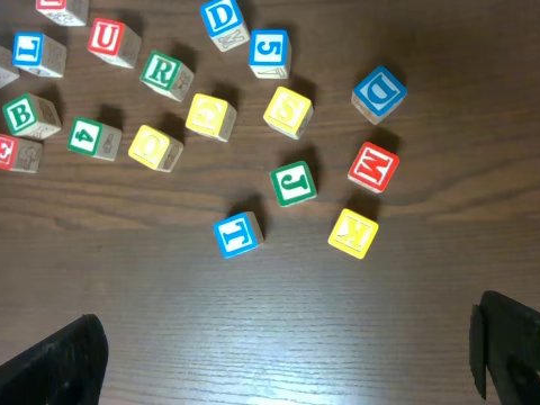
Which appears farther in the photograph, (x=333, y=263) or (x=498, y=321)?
(x=333, y=263)

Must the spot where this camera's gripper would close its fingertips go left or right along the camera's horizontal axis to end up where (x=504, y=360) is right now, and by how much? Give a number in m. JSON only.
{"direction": "right", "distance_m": 0.052}

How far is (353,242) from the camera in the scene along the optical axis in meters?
0.280

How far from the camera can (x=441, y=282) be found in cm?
29.6

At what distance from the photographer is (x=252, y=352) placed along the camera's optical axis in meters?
0.323

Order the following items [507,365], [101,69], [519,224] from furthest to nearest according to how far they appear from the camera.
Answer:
[101,69], [519,224], [507,365]

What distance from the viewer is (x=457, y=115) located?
0.972 feet

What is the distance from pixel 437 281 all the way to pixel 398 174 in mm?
94

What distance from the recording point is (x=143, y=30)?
34.6 centimetres

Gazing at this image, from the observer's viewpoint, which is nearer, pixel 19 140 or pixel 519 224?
pixel 519 224

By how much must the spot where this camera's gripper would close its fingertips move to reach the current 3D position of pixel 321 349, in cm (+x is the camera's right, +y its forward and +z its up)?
(4.2, 21.8, -9.2)

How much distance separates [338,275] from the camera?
1.021ft

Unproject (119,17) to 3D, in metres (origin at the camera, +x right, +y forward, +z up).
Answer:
(-0.144, 0.351, 0.178)

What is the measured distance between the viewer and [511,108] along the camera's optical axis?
0.949ft

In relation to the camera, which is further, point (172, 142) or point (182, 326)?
point (182, 326)

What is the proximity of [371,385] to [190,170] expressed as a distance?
0.801 ft

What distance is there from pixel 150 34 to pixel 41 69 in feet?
0.344

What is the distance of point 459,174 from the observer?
29.5 centimetres

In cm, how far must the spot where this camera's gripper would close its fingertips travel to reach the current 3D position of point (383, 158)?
21.2

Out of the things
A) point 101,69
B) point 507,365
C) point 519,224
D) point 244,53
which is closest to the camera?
point 507,365

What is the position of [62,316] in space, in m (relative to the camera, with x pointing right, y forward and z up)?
(-0.202, 0.358, -0.111)

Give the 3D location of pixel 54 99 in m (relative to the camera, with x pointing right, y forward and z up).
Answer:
(-0.212, 0.362, 0.102)

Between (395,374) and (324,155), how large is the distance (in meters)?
0.193

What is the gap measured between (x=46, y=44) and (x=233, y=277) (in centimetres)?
27.2

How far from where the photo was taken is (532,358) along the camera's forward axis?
7.2 centimetres

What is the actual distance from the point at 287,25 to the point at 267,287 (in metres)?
0.233

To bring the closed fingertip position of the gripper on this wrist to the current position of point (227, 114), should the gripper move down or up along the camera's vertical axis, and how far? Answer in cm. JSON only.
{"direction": "up", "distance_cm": 10.8}
